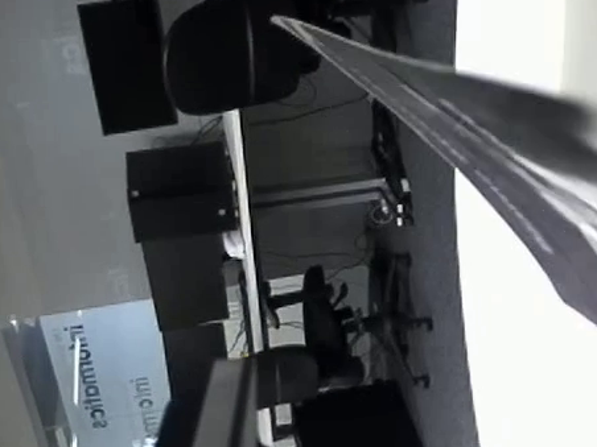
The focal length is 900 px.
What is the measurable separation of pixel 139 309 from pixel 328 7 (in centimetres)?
195.4

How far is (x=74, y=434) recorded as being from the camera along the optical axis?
5011 mm

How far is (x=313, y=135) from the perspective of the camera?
4.246 m

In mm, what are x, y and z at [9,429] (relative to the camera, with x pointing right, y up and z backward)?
(-1565, -1125, -4888)

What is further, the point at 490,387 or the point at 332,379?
the point at 332,379

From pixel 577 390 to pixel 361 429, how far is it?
3839 millimetres

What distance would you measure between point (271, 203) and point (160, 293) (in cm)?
67.0

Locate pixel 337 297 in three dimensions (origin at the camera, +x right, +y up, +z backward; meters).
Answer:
(0.204, -0.386, -4.649)

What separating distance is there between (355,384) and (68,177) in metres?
1.800

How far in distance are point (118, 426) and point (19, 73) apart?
7.102 ft

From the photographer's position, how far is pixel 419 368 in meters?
4.141

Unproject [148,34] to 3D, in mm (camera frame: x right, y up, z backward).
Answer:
(-605, 761, -3741)

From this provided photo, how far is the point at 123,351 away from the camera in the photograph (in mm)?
4752

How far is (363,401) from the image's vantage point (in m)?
4.436

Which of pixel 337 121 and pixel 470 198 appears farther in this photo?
pixel 337 121

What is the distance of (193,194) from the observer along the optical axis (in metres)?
3.890

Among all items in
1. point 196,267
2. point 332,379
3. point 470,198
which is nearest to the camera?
point 470,198

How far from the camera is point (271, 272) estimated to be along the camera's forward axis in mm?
4527

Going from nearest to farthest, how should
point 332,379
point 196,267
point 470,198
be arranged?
point 470,198 < point 196,267 < point 332,379

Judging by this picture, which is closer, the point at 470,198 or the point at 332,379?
the point at 470,198

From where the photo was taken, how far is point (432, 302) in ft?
12.345

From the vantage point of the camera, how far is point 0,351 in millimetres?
4584

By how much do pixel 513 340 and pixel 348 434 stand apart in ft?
12.262
